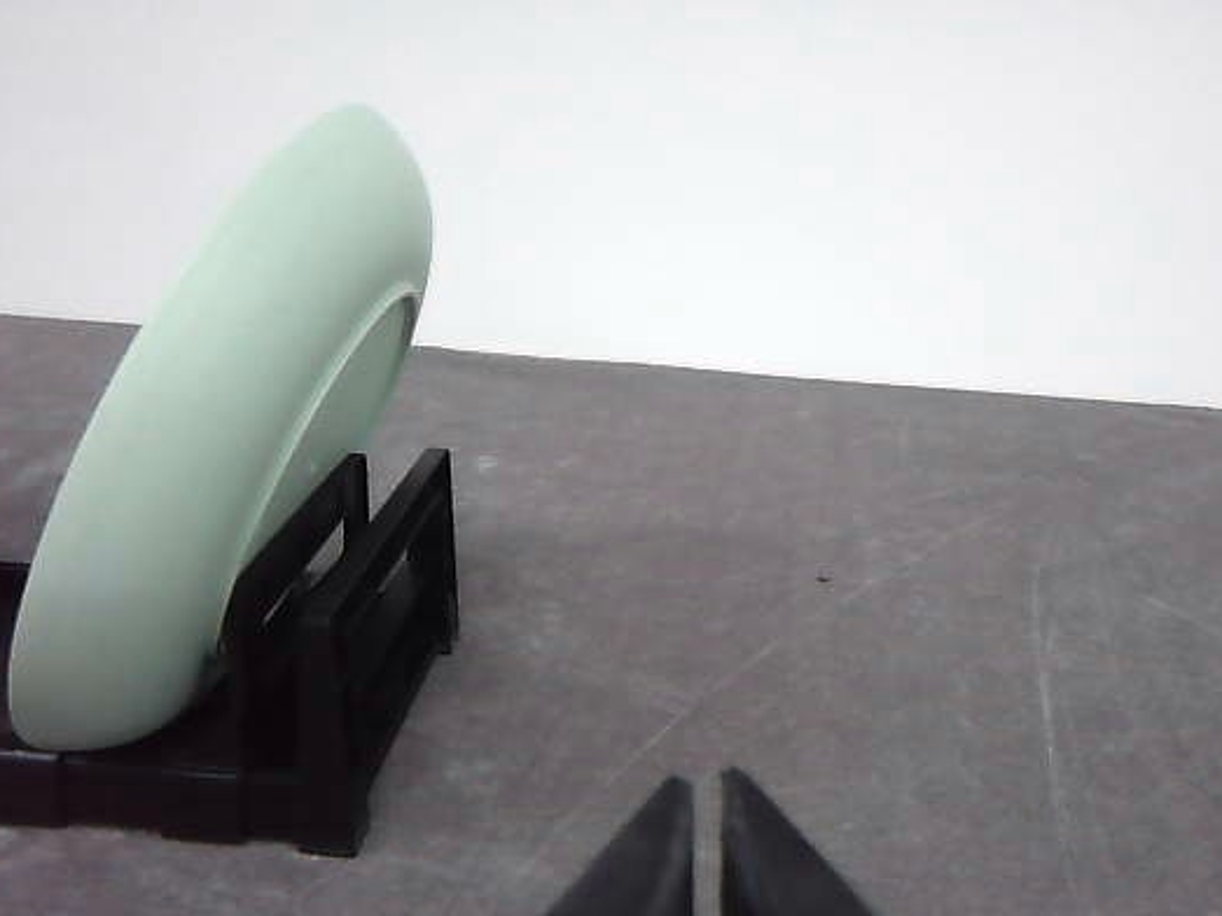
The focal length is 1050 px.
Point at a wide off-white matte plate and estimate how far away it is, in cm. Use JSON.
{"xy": [260, 372], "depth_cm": 22.9}
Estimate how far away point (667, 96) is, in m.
0.645
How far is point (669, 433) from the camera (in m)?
0.602
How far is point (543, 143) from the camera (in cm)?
65.9
